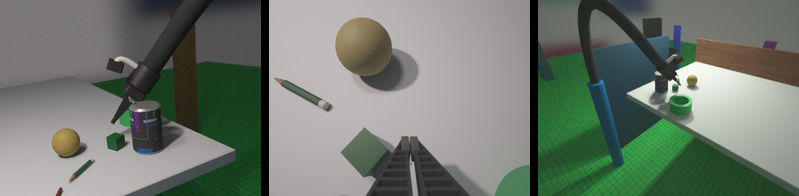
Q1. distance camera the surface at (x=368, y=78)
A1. About 8.4 inches.

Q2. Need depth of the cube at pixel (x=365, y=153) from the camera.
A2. It's 5.8 inches away.

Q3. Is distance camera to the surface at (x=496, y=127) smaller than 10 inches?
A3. yes

